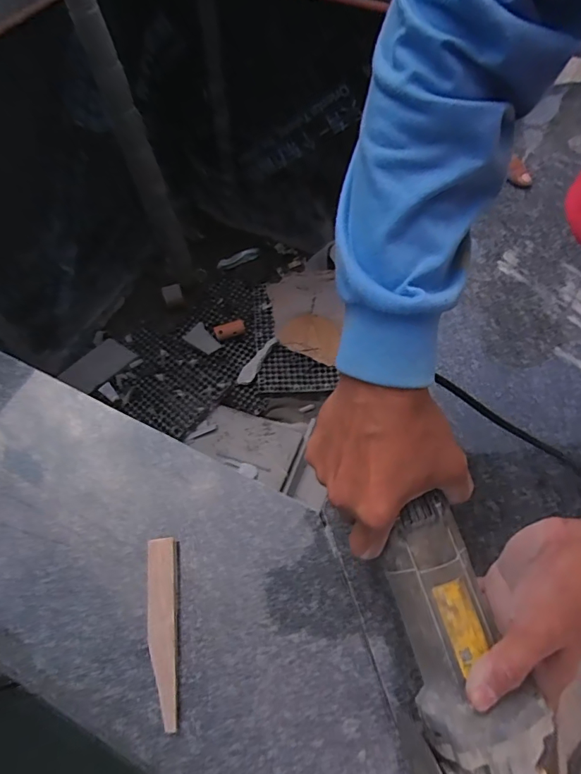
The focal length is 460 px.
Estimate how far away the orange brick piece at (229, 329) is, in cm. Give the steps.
Edge pixels: (213, 334), (245, 325)
Actual size ≈ 12.7 cm
Apparent size = √((245 − 213)² + (334 − 325)²) = 33 px
Distance from the camera = focal length × actual size ÷ apparent size = 460 × 12.7 ÷ 33 = 177.0 cm
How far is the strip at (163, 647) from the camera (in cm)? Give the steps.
Edge pixels: (165, 538), (165, 732)
Actual size ≈ 15.5 cm
Apparent size = 732 − 538 = 194 px
Distance from the camera = focal length × actual size ÷ apparent size = 460 × 15.5 ÷ 194 = 36.8 cm
